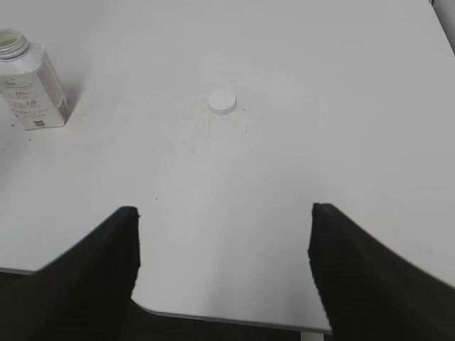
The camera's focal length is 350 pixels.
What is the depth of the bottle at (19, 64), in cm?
40.8
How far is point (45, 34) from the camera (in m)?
0.576
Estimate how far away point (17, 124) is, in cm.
45.9
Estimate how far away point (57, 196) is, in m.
0.394
